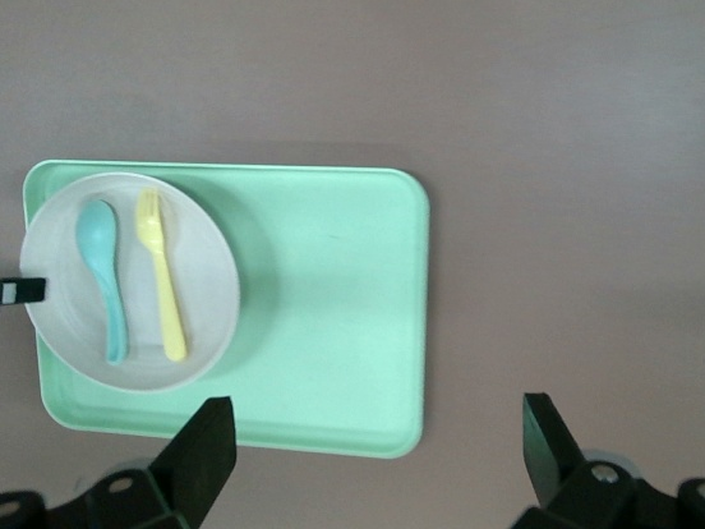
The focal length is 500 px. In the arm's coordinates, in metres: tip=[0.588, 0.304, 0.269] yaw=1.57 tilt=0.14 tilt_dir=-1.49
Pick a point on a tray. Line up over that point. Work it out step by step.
Tray: at (331, 299)
Going straight down, the gripper lands at: (439, 253)
Gap right in the image ≈ -0.097 m
Gap up in the image ≈ -0.043 m
Image right, in the arm's axes = (cos(yaw), sin(yaw)) = (cos(1.57), sin(1.57)) = (0.001, 1.000)
Image up, in the arm's axes = (-sin(yaw), cos(yaw)) = (-1.000, 0.001)
Move = gap right × image right + gap up × image up = -0.097 × (0.001, 1.000) + (-0.043) × (-1.000, 0.001) = (0.043, -0.097) m
Goal = tip + move = (0.588, 0.304) + (0.043, -0.097) = (0.631, 0.207) m
Distance to move = √(0.043² + (-0.097)²) = 0.106 m
Lined up already (within 0.02 m)? 0.106 ≥ 0.02, so no
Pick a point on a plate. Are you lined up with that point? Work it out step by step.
Plate: at (198, 261)
Going straight down, the gripper lands at: (439, 253)
Gap right in the image ≈ -0.219 m
Gap up in the image ≈ -0.008 m
Image right, in the arm's axes = (cos(yaw), sin(yaw)) = (cos(1.57), sin(1.57)) = (0.001, 1.000)
Image up, in the arm's axes = (-sin(yaw), cos(yaw)) = (-1.000, 0.001)
Move = gap right × image right + gap up × image up = -0.219 × (0.001, 1.000) + (-0.008) × (-1.000, 0.001) = (0.008, -0.219) m
Goal = tip + move = (0.588, 0.304) + (0.008, -0.219) = (0.596, 0.085) m
Distance to move = √(0.008² + (-0.219)²) = 0.219 m
Lined up (within 0.02 m)? 0.219 ≥ 0.02, so no
